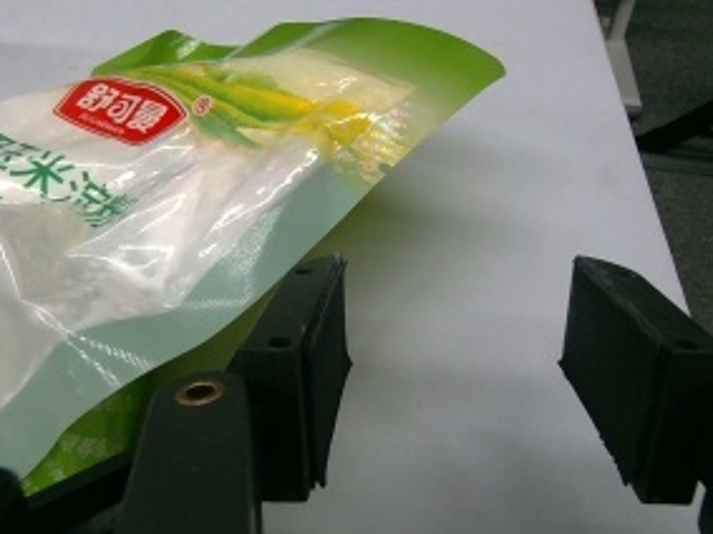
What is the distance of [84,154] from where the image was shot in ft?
0.445

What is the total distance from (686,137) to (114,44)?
1121 mm

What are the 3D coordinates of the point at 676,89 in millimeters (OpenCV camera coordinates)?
(789, -440, 1284)

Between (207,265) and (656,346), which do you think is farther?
(207,265)

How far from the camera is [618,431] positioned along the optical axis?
7.9 centimetres

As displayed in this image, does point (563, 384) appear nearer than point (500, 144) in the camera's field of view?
Yes

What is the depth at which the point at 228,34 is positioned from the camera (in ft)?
0.820

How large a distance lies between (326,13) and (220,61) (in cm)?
13.3

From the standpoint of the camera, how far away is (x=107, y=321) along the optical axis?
0.088 metres

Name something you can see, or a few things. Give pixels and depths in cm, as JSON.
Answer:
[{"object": "green-and-white pouch", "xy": [102, 230], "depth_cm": 11.1}]

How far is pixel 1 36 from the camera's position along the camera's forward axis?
25.4 cm

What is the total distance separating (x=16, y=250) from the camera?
9.9 cm

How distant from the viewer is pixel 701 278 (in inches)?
36.22

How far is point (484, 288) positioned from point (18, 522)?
117 millimetres

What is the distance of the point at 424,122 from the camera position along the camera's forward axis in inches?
4.70

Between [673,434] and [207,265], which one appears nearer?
[673,434]

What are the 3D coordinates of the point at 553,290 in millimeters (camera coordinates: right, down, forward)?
(54, 7, 147)
